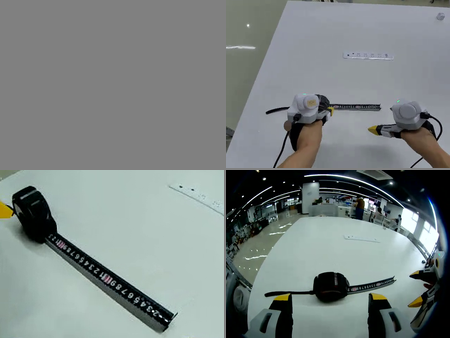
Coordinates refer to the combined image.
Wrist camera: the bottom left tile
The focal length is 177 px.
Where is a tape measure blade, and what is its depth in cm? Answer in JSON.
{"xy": [110, 281], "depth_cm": 23.5}
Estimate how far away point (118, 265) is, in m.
0.266
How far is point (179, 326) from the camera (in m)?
0.207
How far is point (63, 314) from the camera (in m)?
0.219
